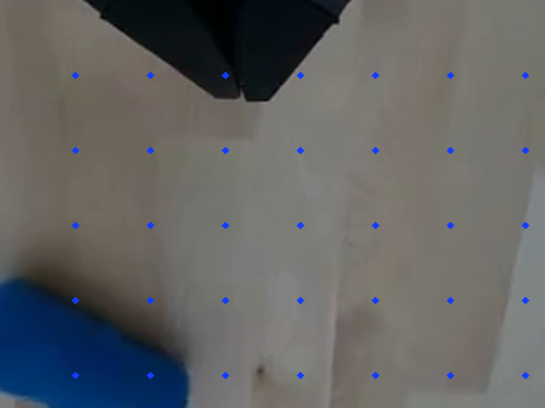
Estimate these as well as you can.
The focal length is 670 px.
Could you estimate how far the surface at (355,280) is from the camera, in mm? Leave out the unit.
335
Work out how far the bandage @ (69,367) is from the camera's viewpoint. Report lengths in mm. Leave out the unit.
320
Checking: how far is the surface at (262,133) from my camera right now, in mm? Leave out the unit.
300
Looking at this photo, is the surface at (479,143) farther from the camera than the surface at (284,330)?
no
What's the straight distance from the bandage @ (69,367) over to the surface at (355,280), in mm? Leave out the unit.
142
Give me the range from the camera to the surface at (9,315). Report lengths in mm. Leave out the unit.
318
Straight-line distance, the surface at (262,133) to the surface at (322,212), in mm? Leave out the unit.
48
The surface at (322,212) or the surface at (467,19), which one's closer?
surface at (467,19)
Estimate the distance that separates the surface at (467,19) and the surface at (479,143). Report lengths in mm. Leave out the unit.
57
